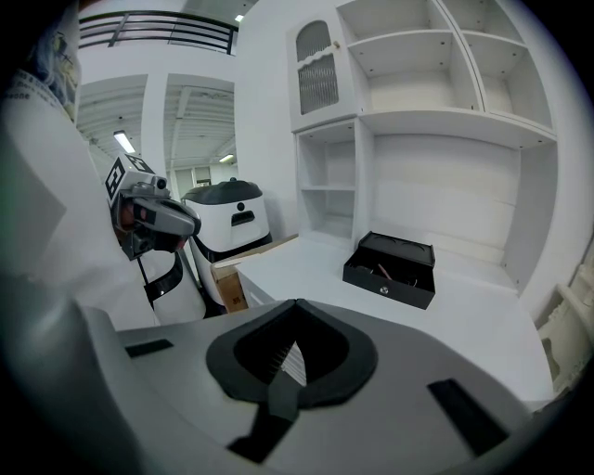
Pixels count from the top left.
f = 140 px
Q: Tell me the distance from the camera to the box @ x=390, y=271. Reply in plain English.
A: The camera's distance to the box @ x=390, y=271 comes out to 39.7 cm.
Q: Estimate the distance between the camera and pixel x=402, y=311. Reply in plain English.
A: The estimated depth of pixel x=402, y=311 from the camera is 26.3 cm.
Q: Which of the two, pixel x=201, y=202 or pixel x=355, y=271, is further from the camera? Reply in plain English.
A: From the camera's viewpoint, the farther of pixel x=201, y=202 and pixel x=355, y=271 is pixel x=201, y=202.
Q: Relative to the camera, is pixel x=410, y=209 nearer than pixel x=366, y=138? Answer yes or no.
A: no
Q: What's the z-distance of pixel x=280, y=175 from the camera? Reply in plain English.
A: In camera coordinates, pixel x=280, y=175 has a depth of 102.1 cm.
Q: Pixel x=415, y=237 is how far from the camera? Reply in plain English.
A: The z-distance from the camera to pixel x=415, y=237 is 55.1 cm.
